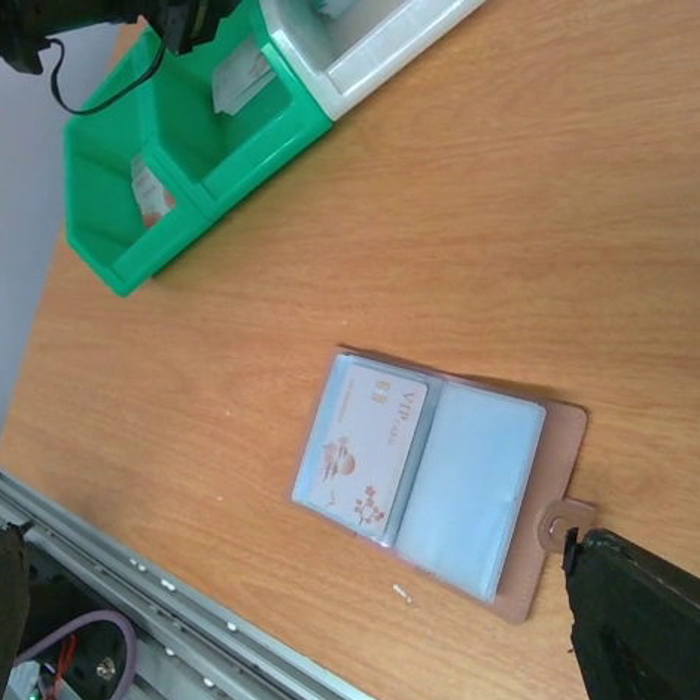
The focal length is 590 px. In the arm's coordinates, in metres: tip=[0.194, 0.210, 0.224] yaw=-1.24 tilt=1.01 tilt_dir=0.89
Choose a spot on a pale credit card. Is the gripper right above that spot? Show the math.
Pale credit card: pixel (365, 446)
Going straight down, the gripper lands at: (617, 562)
Error right in the image ≈ -0.117 m
Error up in the image ≈ 0.063 m
Image right, in the arm's axes = (cos(yaw), sin(yaw)) = (cos(-1.24), sin(-1.24)) = (0.325, -0.946)
Image up, in the arm's axes = (-sin(yaw), cos(yaw)) = (0.946, 0.325)
Move = error right · image right + error up · image up = -0.117 · (0.325, -0.946) + 0.063 · (0.946, 0.325) = (0.022, 0.131) m
Goal = tip + move = (0.194, 0.210) + (0.022, 0.131) = (0.216, 0.341) m
Distance to move = √(0.022² + 0.131²) = 0.133 m
Lined up (within 0.02 m)? 0.133 ≥ 0.02, so no
